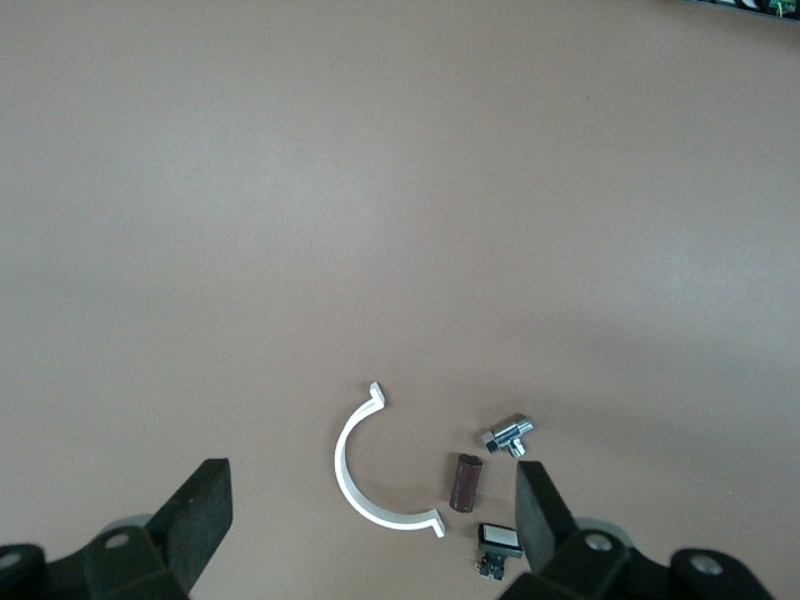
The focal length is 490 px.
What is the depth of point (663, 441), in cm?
56.5
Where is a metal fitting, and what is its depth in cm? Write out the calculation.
Location: (506, 438)
Opposite edges: (490, 451), (533, 429)
Apparent size = sqrt((533 - 490)^2 + (451 - 429)^2) = 48 px
True size ≈ 5.7 cm
Depth = focal length * true size / apparent size = 490 * 5.7 / 48 = 58.2 cm
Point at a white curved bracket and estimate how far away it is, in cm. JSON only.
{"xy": [379, 515], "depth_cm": 58.3}
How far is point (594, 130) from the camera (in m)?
0.534
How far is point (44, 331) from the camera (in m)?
0.608
